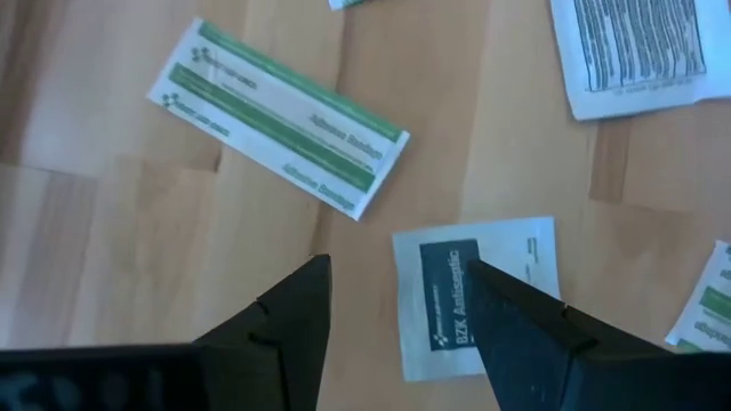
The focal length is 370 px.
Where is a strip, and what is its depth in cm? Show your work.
Location: (280, 114)
Edges: (172, 53), (384, 177)
Size in pixels = sqrt((384 - 172)^2 + (177 - 53)^2) = 246 px
Real size ≈ 9.0 cm
Distance from the camera = focal length * real size / size in pixels = 370 * 9.0 / 246 = 13.5 cm
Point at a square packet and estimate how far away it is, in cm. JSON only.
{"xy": [442, 299], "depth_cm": 12.7}
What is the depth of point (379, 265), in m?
0.129
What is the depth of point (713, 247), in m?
0.125
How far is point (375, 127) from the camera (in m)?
0.129
